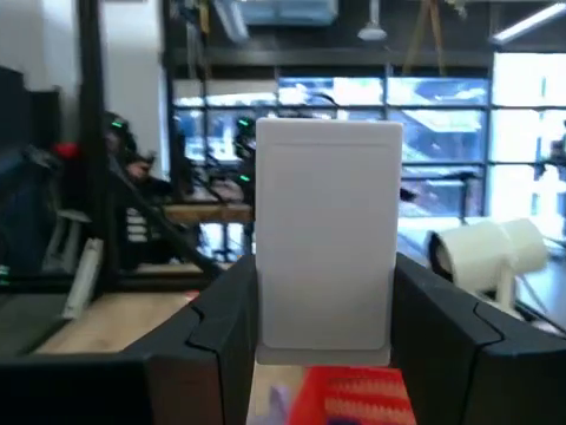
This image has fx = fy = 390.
**Set the gripper width for the white block: how wide is it, in centimetres? Just the number.**
3.5

**how long is the white block
Give it in centimetres. Just the number.**
6.2

